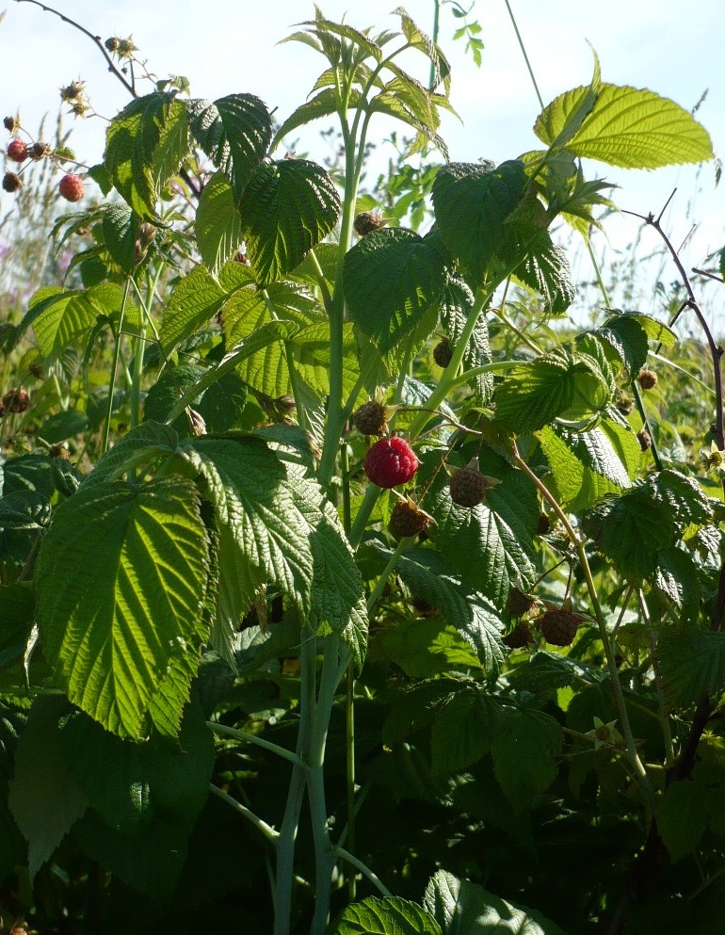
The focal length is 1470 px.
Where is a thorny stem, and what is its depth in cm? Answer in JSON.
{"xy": [601, 625], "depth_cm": 54.3}
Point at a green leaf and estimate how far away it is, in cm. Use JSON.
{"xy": [121, 594], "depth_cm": 39.9}
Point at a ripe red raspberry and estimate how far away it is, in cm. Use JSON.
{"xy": [391, 462], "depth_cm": 46.7}
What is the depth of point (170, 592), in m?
0.396
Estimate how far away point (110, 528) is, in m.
0.404
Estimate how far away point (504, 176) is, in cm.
47.4
